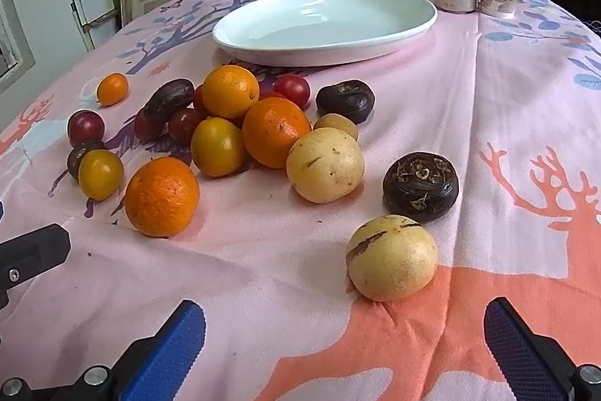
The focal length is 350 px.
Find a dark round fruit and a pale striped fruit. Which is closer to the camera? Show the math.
Dark round fruit: at (419, 187), depth ~ 17.6 cm
Pale striped fruit: at (391, 258), depth ~ 13.9 cm
Compare the depths: 13.9 < 17.6
Closer: pale striped fruit
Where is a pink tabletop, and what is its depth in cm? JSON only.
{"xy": [542, 91], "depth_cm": 26.2}
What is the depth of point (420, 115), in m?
0.253
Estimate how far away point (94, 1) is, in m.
1.046
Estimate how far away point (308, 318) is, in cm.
15.1
